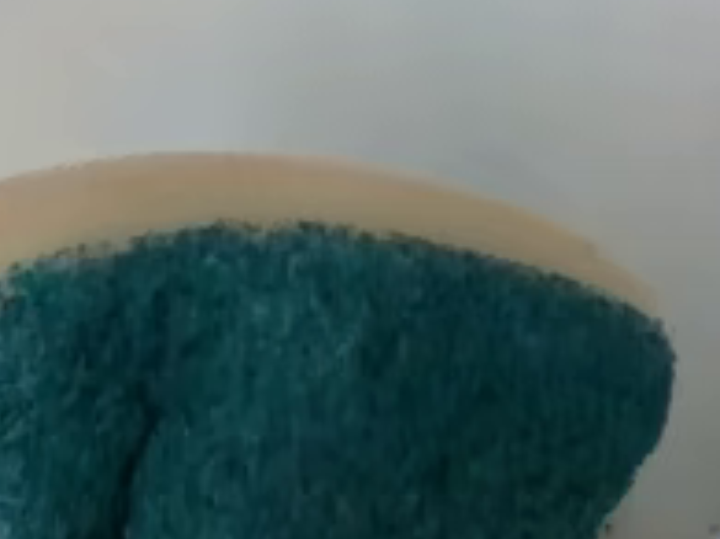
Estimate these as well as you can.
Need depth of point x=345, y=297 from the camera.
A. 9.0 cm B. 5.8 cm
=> A
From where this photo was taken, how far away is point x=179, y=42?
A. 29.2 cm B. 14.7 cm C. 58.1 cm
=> B
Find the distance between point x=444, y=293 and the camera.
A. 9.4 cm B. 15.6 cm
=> A
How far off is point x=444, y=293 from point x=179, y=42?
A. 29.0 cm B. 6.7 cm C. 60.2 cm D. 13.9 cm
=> B
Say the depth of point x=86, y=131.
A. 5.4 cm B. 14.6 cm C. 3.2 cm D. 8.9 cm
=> B
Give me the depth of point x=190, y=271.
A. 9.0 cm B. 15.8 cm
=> A
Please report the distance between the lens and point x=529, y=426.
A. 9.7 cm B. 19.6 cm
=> A
